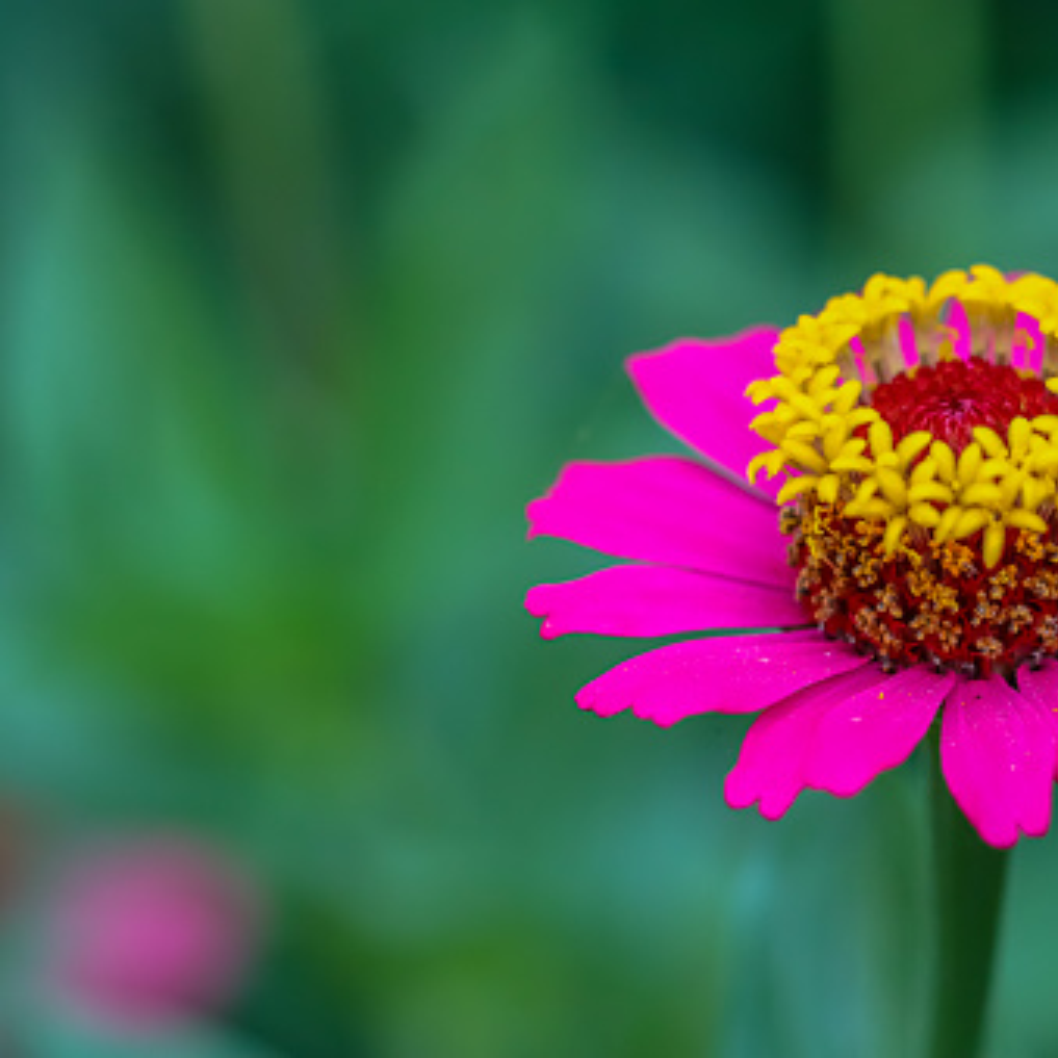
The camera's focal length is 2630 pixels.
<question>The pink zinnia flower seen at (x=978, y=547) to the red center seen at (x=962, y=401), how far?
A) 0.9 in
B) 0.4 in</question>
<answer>B)</answer>
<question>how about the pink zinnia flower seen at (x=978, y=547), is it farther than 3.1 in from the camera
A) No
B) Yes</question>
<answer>B)</answer>
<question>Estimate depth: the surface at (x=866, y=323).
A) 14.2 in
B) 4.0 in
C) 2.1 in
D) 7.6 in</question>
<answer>D)</answer>
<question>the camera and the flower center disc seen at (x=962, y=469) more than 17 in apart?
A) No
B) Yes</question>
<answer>A)</answer>
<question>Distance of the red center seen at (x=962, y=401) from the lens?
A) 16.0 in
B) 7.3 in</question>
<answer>B)</answer>
